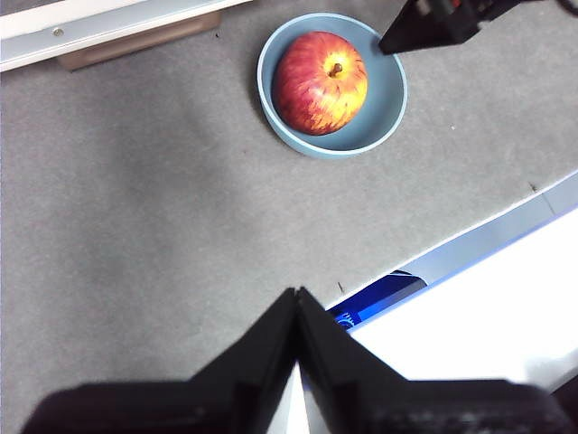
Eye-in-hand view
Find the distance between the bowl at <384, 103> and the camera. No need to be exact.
13 inches
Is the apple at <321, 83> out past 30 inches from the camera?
Nope
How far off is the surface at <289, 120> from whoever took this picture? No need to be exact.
13 inches
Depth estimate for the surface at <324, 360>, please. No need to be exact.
3 inches
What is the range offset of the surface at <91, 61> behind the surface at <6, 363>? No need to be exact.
2 inches
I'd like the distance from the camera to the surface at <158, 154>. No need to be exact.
13 inches
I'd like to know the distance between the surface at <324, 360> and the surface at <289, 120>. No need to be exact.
10 inches
